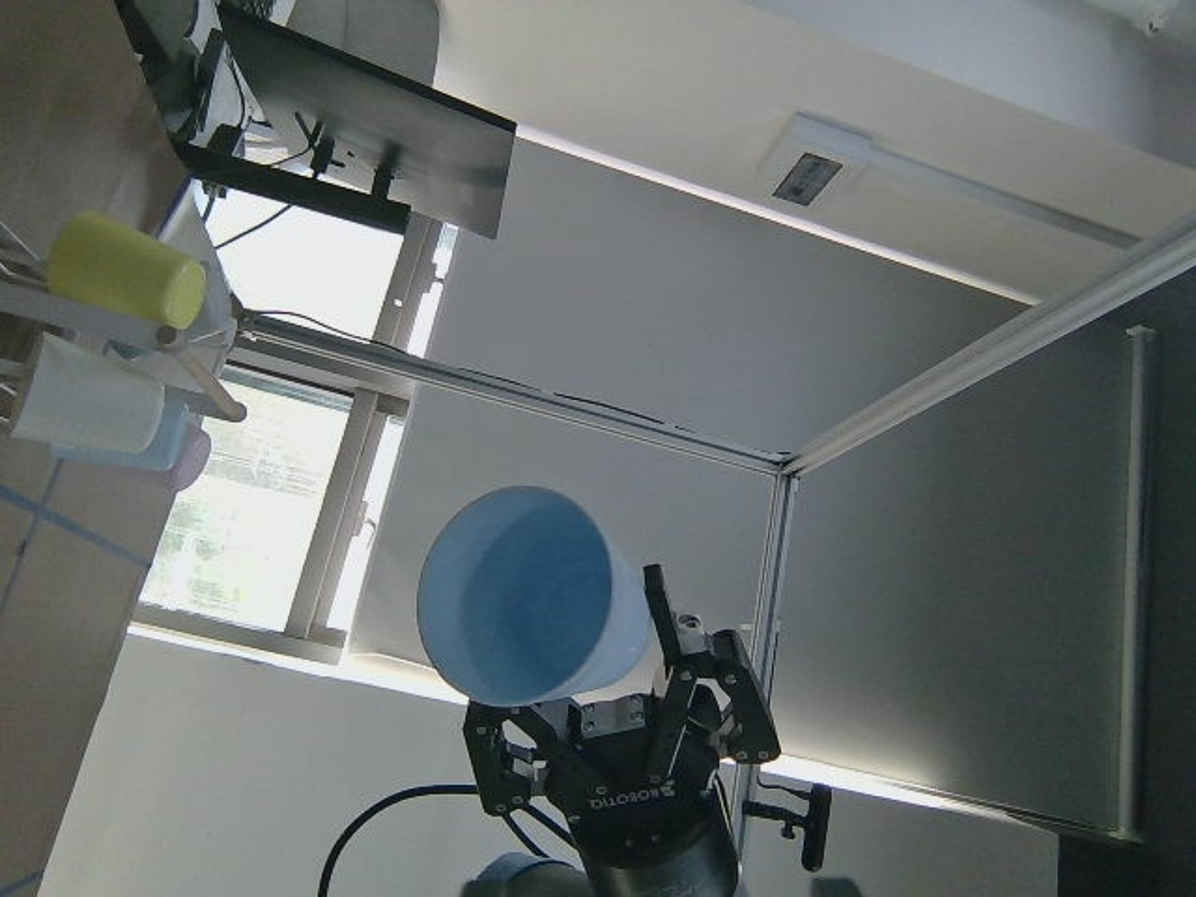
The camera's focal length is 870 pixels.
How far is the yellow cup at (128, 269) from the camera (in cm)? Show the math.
True span ≈ 6.0 cm
Opposite edges: (116, 311), (139, 232)
Span in the image = √((139 - 116)² + (311 - 232)²) = 82 px
Depth = focal length × true span / span in the image = 870 × 6.0 / 82 = 63.7 cm
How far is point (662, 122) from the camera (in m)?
2.630
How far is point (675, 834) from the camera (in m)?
0.445
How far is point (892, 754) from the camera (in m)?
2.661
